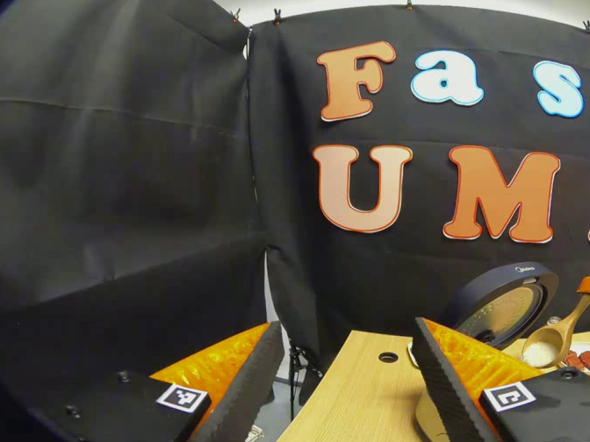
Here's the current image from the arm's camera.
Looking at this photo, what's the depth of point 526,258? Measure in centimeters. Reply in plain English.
From the lens, point 526,258 is about 63.4 cm away.

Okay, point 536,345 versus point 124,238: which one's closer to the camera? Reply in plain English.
Of point 124,238 and point 536,345, the one nearer the lens is point 536,345.

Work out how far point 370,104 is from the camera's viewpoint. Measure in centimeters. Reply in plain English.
The depth of point 370,104 is 79.9 cm.

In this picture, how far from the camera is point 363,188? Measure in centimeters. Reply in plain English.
The distance from the camera to point 363,188 comes out to 86.0 cm.

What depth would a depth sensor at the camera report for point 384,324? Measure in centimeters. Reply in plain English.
Along the camera's viewing axis, point 384,324 is 91.9 cm out.

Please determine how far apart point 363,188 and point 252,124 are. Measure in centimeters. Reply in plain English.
The distance of point 363,188 from point 252,124 is about 49.3 cm.

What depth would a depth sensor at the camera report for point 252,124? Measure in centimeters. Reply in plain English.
From the viewpoint of this photo, point 252,124 is 98.0 cm away.

